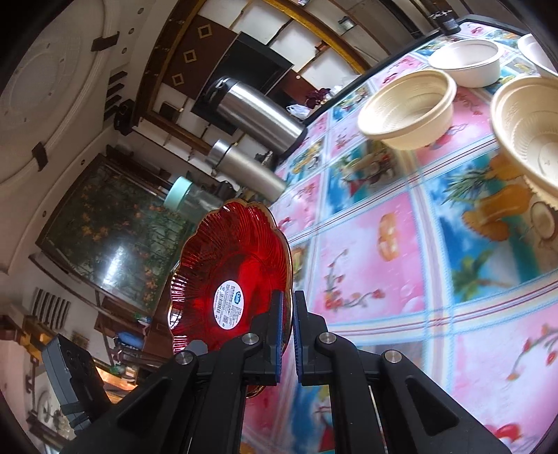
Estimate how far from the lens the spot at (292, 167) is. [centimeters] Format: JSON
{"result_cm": 50.6}
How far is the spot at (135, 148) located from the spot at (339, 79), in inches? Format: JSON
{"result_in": 129.9}
